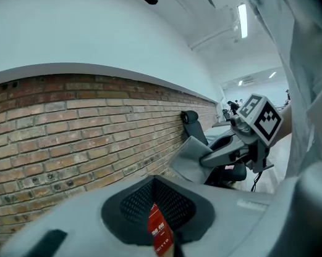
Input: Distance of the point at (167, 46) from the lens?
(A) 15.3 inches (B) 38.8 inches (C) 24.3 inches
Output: (B) 38.8 inches
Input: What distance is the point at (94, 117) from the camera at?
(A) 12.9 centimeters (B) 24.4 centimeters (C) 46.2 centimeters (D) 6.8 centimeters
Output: (C) 46.2 centimeters
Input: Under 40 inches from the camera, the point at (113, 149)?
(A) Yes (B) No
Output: (A) Yes
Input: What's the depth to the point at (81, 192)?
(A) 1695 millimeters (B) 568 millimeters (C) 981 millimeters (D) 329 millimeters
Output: (D) 329 millimeters
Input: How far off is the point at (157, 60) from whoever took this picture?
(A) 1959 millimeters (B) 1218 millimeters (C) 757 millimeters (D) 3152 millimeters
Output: (C) 757 millimeters
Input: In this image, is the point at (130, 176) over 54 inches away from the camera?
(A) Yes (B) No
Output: (B) No
